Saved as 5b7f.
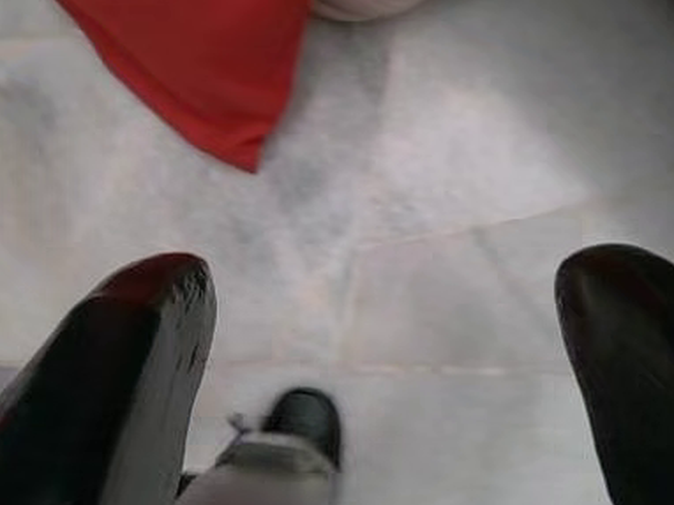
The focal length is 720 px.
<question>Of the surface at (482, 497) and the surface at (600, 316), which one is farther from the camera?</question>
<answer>surface at (482, 497)</answer>
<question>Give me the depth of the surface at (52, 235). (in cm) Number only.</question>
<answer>66.9</answer>
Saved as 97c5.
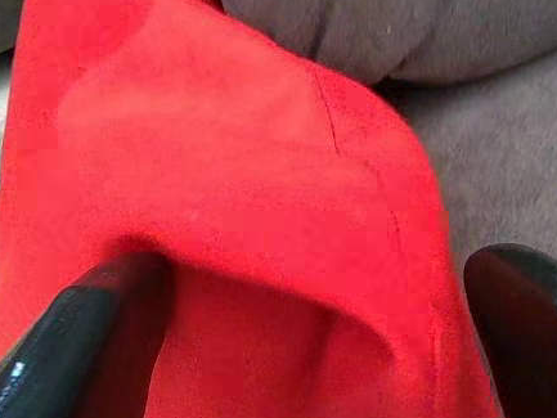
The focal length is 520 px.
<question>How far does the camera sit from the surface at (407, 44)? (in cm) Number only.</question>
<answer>13.3</answer>
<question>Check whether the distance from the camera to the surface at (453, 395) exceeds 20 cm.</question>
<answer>No.</answer>
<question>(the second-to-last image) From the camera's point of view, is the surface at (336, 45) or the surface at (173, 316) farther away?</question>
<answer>surface at (336, 45)</answer>
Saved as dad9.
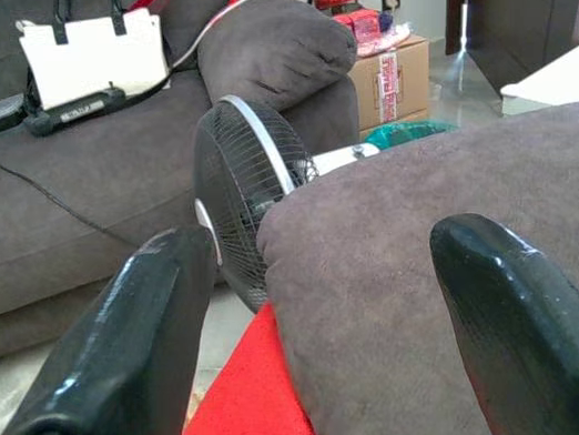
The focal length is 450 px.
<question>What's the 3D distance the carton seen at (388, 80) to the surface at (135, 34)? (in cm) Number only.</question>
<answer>58.2</answer>
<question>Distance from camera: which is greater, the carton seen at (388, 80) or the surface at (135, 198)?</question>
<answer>carton seen at (388, 80)</answer>
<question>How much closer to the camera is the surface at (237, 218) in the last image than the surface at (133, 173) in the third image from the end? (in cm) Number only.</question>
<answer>9.5</answer>
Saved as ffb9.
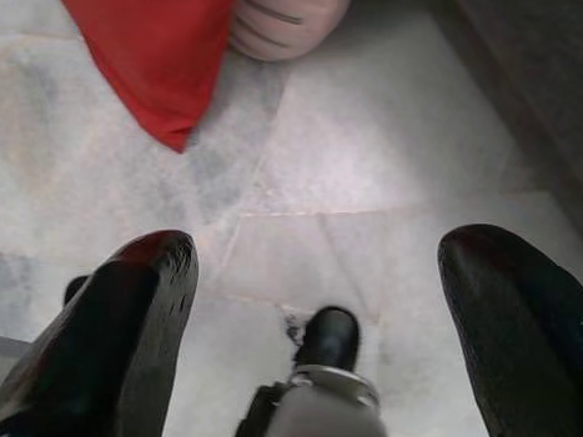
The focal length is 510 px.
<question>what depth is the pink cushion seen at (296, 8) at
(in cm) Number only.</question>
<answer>50.6</answer>
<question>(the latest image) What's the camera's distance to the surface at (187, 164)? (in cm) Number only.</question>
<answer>66.1</answer>
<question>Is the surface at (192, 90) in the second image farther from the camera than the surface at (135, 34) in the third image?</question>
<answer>No.</answer>
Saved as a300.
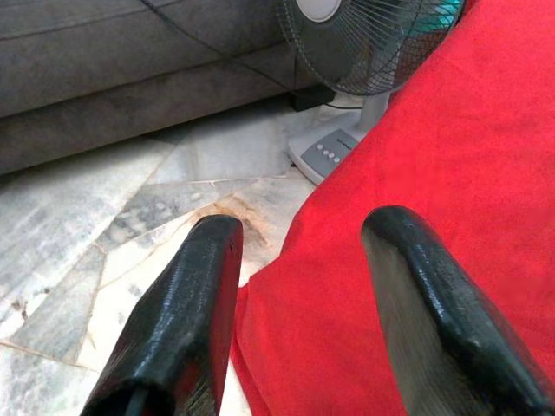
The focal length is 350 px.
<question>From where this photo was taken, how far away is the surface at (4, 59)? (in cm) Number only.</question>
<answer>52.6</answer>
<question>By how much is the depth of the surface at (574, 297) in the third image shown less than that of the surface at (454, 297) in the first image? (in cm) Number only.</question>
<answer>54.6</answer>
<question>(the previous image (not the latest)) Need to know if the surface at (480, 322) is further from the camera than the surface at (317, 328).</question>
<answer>No.</answer>
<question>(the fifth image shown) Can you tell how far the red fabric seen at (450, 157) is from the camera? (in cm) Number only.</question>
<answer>28.5</answer>
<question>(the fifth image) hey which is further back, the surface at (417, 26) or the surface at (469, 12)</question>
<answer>surface at (417, 26)</answer>
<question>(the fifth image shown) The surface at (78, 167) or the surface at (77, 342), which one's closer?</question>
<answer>surface at (77, 342)</answer>
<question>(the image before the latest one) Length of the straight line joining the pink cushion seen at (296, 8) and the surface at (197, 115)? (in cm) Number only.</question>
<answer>18.7</answer>
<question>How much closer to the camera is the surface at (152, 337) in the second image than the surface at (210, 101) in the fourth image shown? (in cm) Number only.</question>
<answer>53.3</answer>
